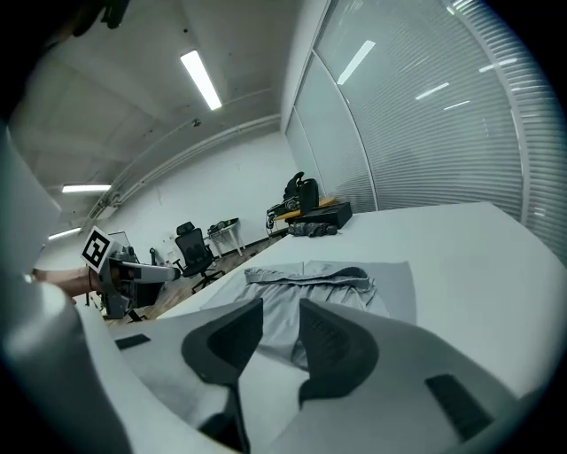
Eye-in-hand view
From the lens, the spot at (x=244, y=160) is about 2.93 metres away.
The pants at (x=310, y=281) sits 0.29 metres from the camera.
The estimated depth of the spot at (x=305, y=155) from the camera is 2.27 metres.
